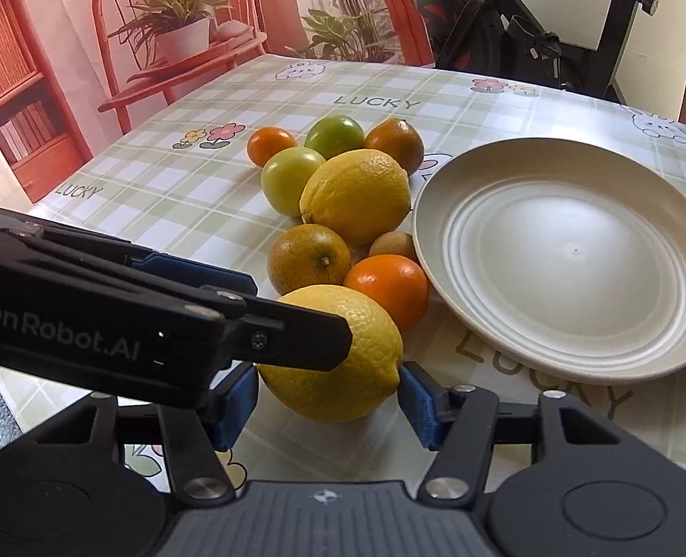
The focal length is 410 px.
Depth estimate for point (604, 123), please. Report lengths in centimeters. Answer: 32.4 cm
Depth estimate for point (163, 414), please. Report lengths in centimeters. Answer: 7.9 cm
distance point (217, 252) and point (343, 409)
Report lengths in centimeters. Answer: 17.5 cm
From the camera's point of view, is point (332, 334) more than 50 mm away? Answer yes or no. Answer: yes
